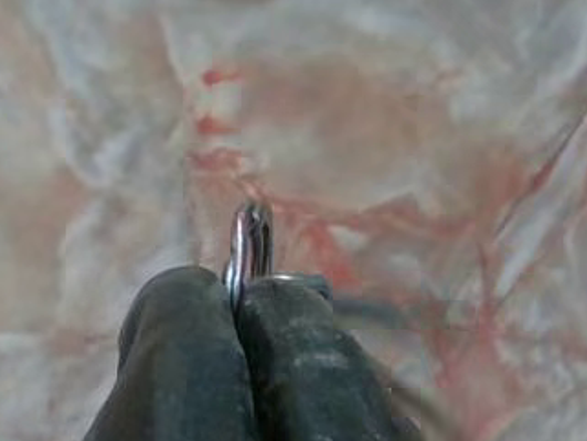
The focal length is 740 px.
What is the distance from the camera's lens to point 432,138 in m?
0.42

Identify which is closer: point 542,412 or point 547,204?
point 547,204

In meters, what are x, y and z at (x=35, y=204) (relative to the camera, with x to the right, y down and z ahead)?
(-0.115, -0.008, 0.318)

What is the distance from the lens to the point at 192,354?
0.07 m

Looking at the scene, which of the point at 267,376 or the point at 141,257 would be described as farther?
the point at 141,257

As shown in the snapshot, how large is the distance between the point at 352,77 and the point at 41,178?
0.520 feet

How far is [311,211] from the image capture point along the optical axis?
0.40m

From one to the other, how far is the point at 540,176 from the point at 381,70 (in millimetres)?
150

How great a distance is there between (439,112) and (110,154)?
0.18 meters

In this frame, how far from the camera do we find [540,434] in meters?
0.62

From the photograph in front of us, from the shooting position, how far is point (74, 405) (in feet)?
1.23

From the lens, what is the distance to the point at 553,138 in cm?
46.6

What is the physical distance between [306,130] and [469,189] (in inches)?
4.92

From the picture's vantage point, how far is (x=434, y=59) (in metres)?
0.40

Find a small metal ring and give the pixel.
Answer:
(251,244)

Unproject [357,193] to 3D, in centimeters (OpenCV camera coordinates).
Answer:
(3.3, -1.4, 41.0)

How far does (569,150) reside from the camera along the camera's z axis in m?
0.48

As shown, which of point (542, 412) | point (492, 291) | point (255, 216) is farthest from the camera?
point (542, 412)
